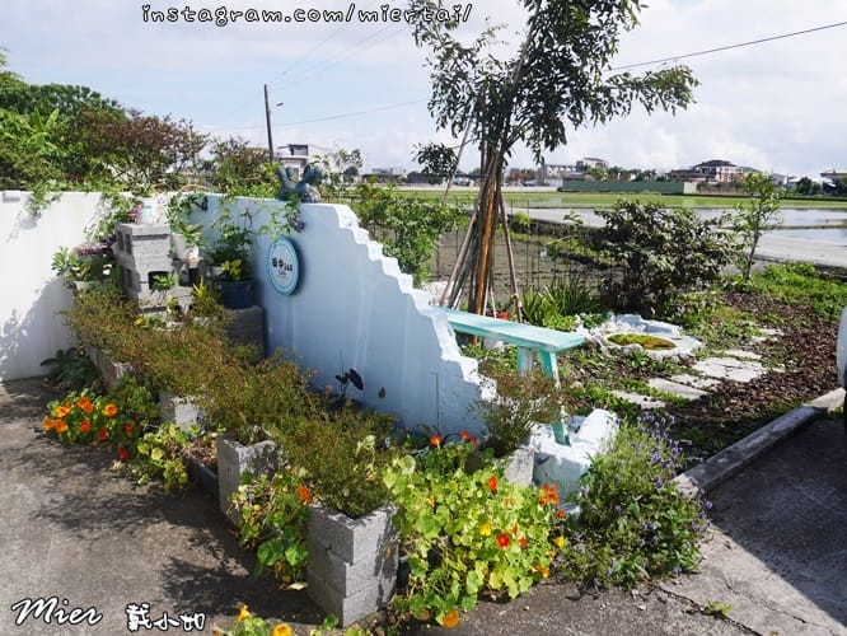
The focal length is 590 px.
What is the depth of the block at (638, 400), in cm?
396.0
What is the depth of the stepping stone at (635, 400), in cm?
396.0
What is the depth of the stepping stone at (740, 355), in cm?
501.1
